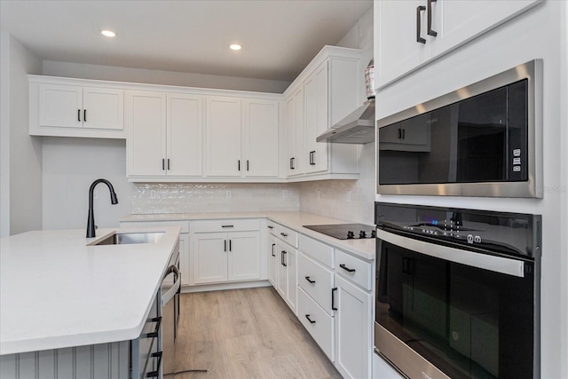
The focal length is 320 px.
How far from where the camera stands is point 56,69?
3.81 metres

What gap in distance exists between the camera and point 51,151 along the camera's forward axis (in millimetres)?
3822

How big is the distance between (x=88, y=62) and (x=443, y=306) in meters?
4.48

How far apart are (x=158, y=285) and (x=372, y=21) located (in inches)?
103

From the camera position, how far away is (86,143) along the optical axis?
155 inches

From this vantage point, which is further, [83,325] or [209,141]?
[209,141]

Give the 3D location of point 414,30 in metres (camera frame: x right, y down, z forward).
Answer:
(0.45, -0.55, 1.10)

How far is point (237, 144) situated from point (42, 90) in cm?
220

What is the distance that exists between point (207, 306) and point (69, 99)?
2753 mm

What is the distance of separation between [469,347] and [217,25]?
3.06 meters

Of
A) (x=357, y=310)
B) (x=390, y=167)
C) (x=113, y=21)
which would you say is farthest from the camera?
(x=113, y=21)

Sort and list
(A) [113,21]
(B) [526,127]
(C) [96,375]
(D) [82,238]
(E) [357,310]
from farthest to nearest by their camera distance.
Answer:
(A) [113,21], (D) [82,238], (E) [357,310], (C) [96,375], (B) [526,127]

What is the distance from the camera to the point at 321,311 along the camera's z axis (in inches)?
83.9

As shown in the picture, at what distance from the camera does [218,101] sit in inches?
156

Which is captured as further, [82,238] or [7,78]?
[7,78]

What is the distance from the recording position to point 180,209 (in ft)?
13.7

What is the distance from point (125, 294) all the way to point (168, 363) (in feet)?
2.48

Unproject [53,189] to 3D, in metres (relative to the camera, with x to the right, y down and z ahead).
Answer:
(-2.79, 0.00, 3.84)

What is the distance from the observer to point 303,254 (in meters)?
2.50

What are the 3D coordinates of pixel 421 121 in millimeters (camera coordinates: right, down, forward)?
(466, -232, 1076)

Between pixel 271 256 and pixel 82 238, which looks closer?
pixel 82 238

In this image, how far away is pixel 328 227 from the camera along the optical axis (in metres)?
2.54

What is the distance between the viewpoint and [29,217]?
3.54 metres
